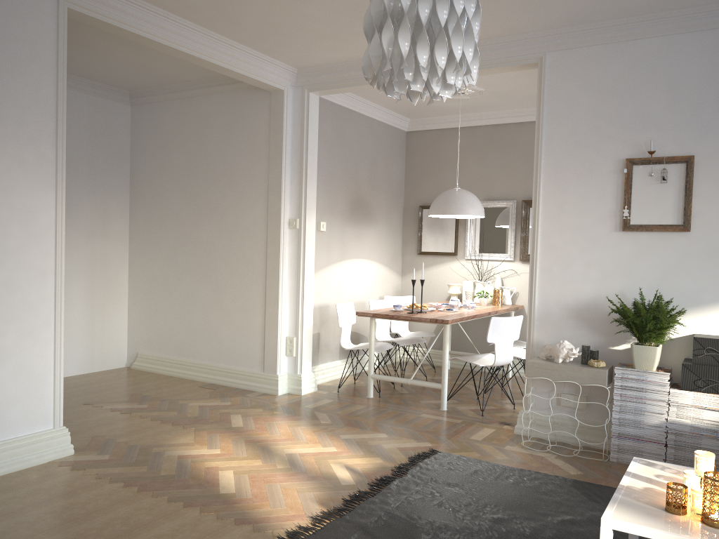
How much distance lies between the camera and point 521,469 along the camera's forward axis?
3.66 meters

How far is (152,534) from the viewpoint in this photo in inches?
107

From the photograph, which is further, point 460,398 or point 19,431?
point 460,398

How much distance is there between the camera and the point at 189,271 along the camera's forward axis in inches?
234

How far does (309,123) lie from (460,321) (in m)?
2.12

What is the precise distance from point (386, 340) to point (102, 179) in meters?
3.19

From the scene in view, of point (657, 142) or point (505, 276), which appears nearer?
point (657, 142)

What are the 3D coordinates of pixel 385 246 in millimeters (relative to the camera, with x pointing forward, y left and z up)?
(6941, -294, 364)

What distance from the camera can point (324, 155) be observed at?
5.84m

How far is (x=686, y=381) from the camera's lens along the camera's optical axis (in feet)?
12.0

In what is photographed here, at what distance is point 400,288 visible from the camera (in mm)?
7295

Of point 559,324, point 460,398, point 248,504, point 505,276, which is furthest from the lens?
point 505,276

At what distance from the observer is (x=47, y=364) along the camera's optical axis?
3.58 meters

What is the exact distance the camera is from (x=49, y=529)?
8.95ft

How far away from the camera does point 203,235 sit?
583 centimetres

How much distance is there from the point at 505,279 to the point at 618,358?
2621 millimetres

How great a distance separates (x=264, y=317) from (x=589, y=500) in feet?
10.3

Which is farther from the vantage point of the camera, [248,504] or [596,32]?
[596,32]

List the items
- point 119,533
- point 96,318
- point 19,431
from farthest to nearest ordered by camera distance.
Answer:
point 96,318, point 19,431, point 119,533

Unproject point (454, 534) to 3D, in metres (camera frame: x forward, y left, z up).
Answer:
(2.79, -0.43, -1.14)

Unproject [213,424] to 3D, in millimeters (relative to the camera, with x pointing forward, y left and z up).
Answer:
(4424, 1040, -1030)

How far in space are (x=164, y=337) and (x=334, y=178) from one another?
2284mm

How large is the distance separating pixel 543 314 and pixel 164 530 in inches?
110
